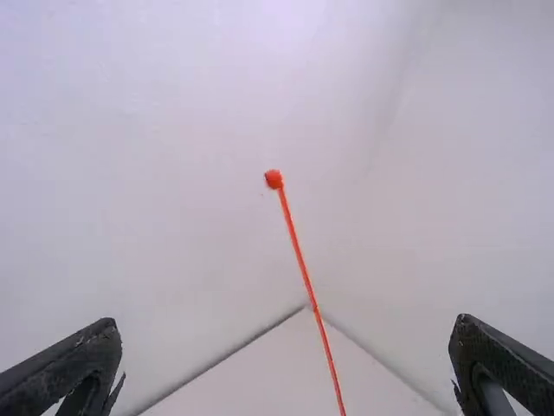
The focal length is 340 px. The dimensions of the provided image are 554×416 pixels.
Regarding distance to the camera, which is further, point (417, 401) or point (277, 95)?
point (417, 401)

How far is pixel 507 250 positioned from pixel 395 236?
0.862ft

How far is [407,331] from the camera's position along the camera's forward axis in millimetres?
935

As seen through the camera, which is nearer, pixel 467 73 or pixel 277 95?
pixel 277 95

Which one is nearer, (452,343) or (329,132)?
(452,343)

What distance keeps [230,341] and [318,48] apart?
2.078ft

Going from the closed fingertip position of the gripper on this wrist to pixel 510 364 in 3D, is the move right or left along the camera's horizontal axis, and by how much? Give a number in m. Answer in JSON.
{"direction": "right", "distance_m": 0.047}

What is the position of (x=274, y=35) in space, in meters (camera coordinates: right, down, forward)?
(-0.013, -0.234, 0.450)

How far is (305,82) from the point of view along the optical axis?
0.55 meters

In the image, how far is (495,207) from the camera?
2.583 feet

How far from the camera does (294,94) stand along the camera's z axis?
538 millimetres

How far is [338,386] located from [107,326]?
86.3cm

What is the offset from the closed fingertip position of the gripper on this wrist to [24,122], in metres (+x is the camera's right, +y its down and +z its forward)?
(-0.219, -0.109, 0.186)

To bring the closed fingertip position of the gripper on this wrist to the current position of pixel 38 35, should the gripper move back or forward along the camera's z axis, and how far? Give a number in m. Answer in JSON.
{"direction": "forward", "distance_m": 0.167}

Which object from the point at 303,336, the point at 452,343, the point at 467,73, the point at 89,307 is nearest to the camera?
the point at 452,343

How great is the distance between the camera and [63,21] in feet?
0.89

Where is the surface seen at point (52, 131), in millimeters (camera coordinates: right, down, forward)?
(-209, -72, 301)

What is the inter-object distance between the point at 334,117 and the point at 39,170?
1.648 feet

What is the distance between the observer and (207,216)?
513mm

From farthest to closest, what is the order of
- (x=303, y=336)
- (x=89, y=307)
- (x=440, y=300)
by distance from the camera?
(x=303, y=336) > (x=440, y=300) > (x=89, y=307)

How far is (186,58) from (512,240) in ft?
2.59

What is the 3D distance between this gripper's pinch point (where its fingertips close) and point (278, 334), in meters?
0.90

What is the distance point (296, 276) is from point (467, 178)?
0.49 m

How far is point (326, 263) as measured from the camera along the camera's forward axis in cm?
104.4

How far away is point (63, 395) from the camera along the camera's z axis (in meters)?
0.07

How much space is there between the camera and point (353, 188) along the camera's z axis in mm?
909

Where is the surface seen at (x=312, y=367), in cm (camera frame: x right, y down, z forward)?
(7.4, 40.5, 87.1)
